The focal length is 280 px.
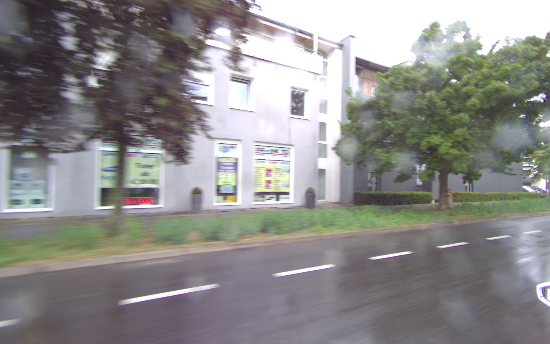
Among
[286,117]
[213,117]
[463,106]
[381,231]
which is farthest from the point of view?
[286,117]

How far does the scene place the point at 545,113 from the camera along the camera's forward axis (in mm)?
10974

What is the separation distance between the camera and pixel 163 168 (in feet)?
37.2

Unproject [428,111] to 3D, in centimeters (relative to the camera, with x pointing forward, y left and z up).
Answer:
(910, -489, 196)

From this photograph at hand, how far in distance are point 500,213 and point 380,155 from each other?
5152 mm

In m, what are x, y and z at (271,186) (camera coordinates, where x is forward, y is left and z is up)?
(14.09, 0.26, -0.61)

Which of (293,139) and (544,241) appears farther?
(544,241)

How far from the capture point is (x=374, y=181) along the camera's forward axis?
65.6ft

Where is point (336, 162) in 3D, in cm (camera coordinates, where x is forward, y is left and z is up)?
(1724, -361, 65)

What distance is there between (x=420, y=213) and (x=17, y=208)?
13.3m

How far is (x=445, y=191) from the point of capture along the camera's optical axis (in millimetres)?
11965

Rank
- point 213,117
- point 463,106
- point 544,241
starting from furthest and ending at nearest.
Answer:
point 544,241, point 213,117, point 463,106

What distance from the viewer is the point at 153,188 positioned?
13345 millimetres

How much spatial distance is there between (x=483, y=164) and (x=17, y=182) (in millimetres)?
16776

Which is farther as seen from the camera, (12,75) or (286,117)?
(286,117)

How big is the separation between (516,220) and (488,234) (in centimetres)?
404

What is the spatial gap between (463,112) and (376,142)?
349 cm

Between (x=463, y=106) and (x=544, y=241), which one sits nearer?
(x=463, y=106)

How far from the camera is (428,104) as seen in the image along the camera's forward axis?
901 centimetres

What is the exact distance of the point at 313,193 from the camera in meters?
14.1

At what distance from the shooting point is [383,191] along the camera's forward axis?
53.7ft

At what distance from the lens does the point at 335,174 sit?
56.6ft

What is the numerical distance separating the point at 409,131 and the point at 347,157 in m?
2.80
